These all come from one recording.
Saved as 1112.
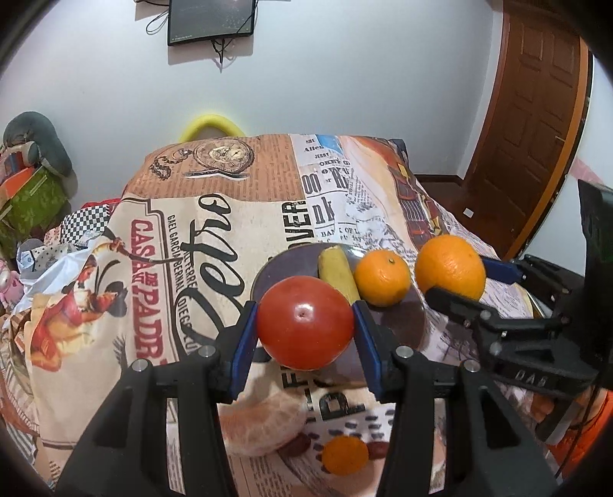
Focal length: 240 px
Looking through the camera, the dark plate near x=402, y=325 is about 0.238 meters away.
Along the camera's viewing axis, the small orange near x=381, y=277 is 0.237 meters out.
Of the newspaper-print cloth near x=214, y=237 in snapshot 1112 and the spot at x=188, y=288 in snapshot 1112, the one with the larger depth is the newspaper-print cloth near x=214, y=237 in snapshot 1112.
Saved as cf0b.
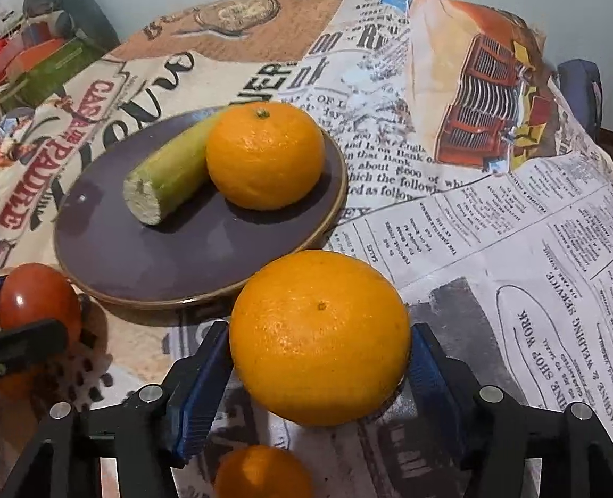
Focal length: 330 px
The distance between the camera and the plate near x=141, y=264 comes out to 0.169 meters.
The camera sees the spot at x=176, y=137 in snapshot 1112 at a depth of 0.988 meters.
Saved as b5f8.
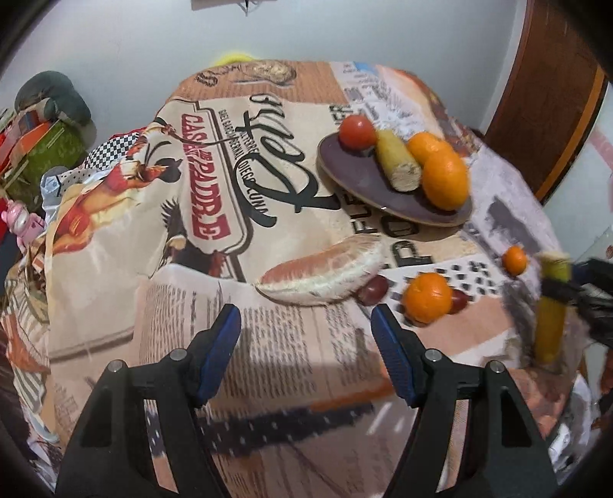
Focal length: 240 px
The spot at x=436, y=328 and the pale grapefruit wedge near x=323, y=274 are 0.100 meters apart.
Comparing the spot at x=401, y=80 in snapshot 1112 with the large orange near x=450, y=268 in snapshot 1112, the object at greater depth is the spot at x=401, y=80 in snapshot 1112.
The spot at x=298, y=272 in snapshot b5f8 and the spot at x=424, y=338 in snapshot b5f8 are 0.107 meters apart.
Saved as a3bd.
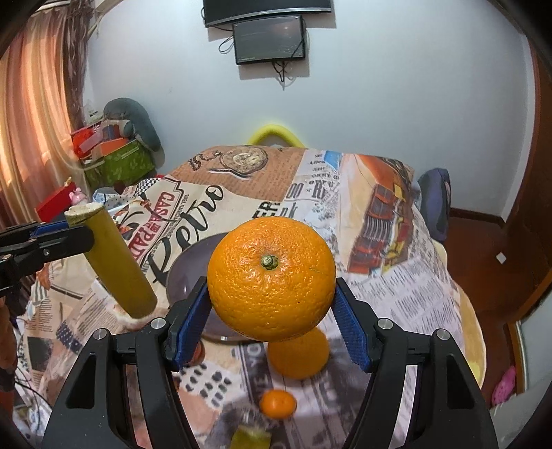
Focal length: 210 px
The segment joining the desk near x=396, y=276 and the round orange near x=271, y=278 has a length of 0.269 meters.
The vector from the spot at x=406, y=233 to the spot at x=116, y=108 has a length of 1.839 meters.
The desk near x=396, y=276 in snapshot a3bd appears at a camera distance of 0.272 meters.
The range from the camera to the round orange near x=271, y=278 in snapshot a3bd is 0.085 meters.
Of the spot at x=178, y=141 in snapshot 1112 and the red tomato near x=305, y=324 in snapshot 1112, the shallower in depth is the red tomato near x=305, y=324 in snapshot 1112.
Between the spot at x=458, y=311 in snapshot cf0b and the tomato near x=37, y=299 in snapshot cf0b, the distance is 0.194 meters.
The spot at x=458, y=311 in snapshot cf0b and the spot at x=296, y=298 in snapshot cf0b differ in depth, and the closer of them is the spot at x=296, y=298 in snapshot cf0b.
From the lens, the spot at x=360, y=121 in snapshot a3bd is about 1.063 meters away.
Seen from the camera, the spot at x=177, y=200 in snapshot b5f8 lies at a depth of 0.196 meters.
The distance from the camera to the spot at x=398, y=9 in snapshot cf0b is 0.337 meters.
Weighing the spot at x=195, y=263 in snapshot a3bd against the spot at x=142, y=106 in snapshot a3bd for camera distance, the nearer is the spot at x=195, y=263 in snapshot a3bd.
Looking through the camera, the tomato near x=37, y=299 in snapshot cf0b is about 0.110 meters away.
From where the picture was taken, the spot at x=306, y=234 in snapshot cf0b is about 0.163 meters away.
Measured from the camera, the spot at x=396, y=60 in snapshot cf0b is 0.277 meters away.
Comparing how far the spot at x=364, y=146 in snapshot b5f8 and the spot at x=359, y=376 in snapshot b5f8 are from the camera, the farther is the spot at x=364, y=146 in snapshot b5f8.
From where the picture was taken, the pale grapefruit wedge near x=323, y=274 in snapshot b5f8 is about 0.155 meters away.
